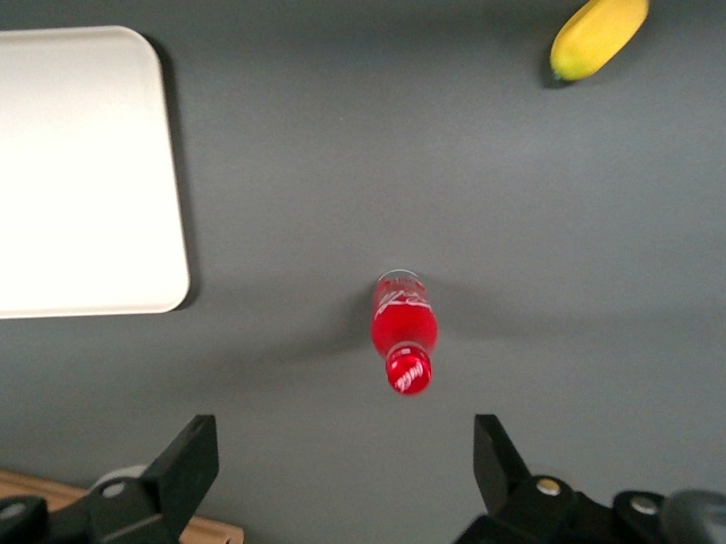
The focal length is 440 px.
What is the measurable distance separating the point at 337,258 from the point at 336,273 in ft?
0.048

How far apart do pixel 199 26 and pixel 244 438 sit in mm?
403

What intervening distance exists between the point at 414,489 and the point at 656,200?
38.3 centimetres

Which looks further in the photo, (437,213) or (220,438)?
(220,438)

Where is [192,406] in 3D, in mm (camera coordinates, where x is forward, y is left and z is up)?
(458, 185, -141)

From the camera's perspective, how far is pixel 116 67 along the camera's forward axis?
0.386 meters

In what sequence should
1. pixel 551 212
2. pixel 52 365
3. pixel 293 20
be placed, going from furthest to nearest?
pixel 52 365, pixel 551 212, pixel 293 20

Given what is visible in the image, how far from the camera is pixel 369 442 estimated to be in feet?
1.526

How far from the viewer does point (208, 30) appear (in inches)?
14.95

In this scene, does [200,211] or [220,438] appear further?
[220,438]

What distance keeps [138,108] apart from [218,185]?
0.317ft

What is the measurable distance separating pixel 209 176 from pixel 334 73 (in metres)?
0.148

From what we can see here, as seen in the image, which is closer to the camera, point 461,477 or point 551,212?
point 551,212

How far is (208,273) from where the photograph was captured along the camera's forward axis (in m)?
0.427

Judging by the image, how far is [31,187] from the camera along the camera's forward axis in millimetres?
408

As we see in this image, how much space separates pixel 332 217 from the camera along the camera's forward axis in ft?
1.361

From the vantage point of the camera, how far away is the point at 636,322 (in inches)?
17.04

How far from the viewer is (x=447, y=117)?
1.295 feet

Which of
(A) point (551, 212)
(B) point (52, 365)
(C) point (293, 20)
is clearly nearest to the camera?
(C) point (293, 20)

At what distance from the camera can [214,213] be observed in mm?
414

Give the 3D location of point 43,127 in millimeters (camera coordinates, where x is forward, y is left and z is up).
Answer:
(397, 297, 133)

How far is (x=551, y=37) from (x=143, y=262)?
1.406 feet

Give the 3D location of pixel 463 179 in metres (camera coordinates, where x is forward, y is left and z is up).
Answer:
(0.406, -0.089, 0.087)
